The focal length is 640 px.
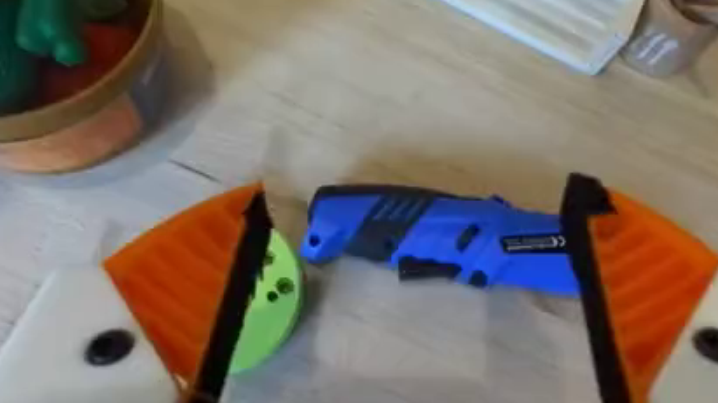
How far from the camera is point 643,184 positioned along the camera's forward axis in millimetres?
426

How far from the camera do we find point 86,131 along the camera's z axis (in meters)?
0.322

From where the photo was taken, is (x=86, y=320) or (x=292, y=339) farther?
(x=292, y=339)

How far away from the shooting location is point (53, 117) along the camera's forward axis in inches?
11.54

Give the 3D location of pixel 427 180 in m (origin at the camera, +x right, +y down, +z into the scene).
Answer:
(0.044, -0.014, 0.408)

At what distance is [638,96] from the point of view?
1.476 feet

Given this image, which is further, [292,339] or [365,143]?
[365,143]

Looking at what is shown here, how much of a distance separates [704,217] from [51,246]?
0.411 m

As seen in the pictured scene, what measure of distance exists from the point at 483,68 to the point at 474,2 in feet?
0.166

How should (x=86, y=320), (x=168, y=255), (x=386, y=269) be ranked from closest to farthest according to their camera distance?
1. (x=86, y=320)
2. (x=168, y=255)
3. (x=386, y=269)

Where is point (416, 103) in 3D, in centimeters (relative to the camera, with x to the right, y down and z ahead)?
(3.9, -6.6, 42.6)

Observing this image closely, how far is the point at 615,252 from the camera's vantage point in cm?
14.7

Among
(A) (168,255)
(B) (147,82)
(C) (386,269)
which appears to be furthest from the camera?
(C) (386,269)

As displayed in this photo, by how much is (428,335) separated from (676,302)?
0.253 metres

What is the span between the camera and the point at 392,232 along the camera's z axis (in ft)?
1.167

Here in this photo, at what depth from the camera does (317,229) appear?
1.178 feet

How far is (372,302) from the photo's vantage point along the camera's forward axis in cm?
37.7

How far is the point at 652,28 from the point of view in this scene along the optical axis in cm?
42.1

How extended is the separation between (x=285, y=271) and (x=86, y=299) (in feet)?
0.740

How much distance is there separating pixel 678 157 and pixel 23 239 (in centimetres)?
42.0

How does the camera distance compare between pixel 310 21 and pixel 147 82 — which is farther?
pixel 310 21

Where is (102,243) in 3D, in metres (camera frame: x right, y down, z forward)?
(-0.145, 0.024, 0.372)

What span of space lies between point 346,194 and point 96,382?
0.836 feet
